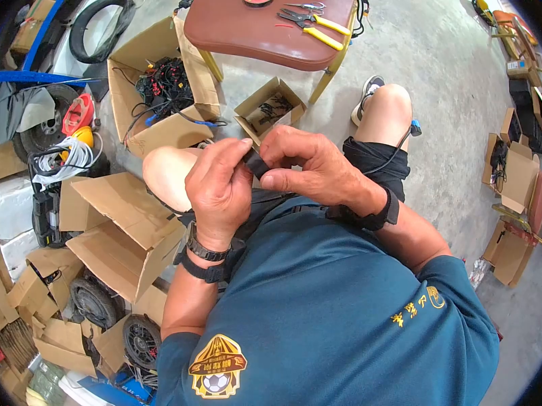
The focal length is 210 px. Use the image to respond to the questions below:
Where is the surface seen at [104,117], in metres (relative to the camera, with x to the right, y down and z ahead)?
(-0.933, -0.490, 0.817)

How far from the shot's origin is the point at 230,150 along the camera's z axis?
208mm

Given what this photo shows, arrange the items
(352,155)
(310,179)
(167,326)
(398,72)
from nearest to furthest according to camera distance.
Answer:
(310,179) < (167,326) < (352,155) < (398,72)

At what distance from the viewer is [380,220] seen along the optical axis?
10.08 inches

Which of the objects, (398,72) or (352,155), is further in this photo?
(398,72)

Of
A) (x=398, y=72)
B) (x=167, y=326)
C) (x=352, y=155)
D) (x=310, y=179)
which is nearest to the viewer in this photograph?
(x=310, y=179)

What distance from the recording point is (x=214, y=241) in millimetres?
262

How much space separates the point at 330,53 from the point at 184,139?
512 mm

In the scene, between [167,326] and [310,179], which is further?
[167,326]

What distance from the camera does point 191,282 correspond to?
27.7 cm

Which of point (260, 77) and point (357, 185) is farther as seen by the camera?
point (260, 77)

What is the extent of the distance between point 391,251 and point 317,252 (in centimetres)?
12.4

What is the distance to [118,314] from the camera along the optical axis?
2.980 ft

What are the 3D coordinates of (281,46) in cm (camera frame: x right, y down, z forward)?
(2.5, -32.8, 34.5)

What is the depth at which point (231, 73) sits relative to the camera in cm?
75.2

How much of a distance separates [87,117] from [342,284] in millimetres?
1268

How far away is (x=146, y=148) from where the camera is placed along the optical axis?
60.5cm

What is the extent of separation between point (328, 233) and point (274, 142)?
0.14 m

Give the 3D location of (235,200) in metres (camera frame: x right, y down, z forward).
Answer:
(-0.039, -0.003, 0.229)

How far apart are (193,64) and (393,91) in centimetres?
57.0

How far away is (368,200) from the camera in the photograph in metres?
0.24

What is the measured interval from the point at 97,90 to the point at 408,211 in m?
1.42

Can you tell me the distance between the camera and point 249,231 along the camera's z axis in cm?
41.4
